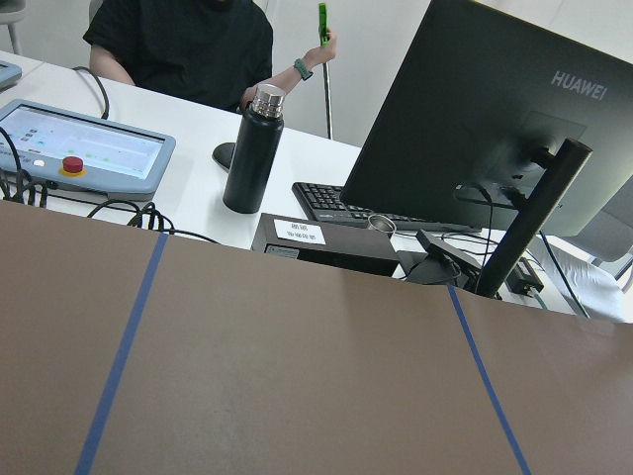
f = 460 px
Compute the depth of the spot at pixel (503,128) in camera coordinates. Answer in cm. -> 65.9 cm
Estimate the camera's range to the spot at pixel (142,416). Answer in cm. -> 37.2 cm
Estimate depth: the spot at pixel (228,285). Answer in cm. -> 52.4 cm
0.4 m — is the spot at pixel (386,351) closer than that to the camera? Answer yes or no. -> No
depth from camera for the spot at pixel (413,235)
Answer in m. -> 0.965 m
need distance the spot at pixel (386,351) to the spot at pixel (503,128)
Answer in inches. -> 14.7 in
